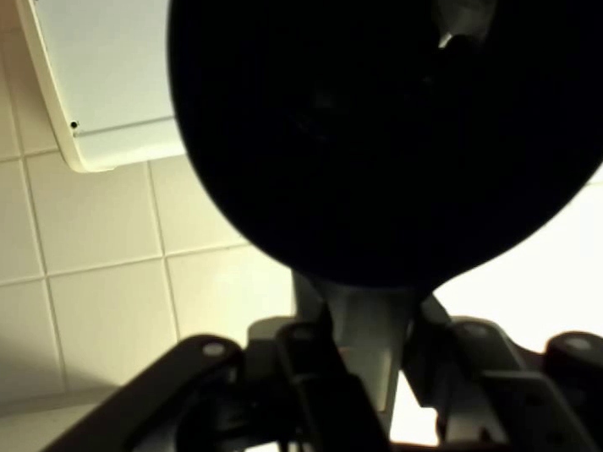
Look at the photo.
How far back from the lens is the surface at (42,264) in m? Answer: 0.558
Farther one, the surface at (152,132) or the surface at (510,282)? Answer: surface at (510,282)
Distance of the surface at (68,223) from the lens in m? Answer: 0.556
